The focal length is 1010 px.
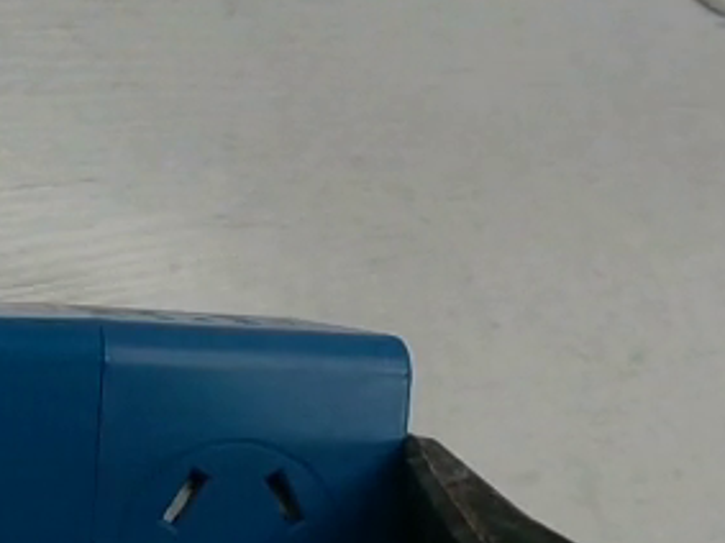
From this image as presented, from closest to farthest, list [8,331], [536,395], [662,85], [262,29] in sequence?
[8,331] < [262,29] < [536,395] < [662,85]

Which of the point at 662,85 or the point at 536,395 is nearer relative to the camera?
the point at 536,395

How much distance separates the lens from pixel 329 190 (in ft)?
0.896

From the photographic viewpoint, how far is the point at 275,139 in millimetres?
267

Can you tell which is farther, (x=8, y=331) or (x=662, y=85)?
(x=662, y=85)

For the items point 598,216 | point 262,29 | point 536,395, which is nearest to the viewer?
point 262,29

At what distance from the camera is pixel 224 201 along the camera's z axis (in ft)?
0.837

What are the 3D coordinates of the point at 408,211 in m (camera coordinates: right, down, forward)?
(0.012, -0.016, 0.287)

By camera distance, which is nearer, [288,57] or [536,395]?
[288,57]

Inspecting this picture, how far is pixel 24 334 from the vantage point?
12.0 cm

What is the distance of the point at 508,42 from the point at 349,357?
0.674 ft

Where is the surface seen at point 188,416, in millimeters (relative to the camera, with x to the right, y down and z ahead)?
(-22, 18, 126)

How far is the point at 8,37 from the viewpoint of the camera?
0.758 ft

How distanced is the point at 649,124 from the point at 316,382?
0.244m

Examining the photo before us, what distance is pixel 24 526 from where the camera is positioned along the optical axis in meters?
0.119

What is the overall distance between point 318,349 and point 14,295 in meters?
0.114

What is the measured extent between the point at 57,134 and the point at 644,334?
0.635 ft

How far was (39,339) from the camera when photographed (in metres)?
0.120

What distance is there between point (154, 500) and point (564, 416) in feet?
0.658

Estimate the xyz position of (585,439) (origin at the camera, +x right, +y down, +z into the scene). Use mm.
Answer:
(66, 50, 309)

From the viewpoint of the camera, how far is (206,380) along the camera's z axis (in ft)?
0.416

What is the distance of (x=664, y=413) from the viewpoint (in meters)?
0.328

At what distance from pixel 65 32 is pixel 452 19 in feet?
0.392
